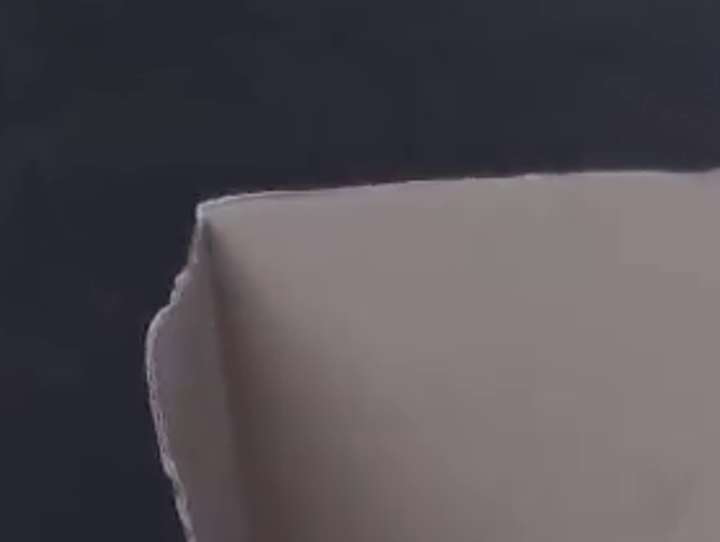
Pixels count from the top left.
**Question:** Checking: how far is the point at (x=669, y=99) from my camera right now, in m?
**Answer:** about 0.791 meters

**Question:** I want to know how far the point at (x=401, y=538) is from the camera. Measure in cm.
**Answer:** about 31.5 centimeters

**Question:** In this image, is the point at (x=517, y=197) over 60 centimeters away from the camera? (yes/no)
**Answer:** no

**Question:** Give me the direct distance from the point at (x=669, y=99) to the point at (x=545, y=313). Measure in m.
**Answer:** about 0.478 meters

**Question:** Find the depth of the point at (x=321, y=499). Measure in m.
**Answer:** about 0.307 meters

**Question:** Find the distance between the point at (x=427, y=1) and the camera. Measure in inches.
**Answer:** about 32.6 inches

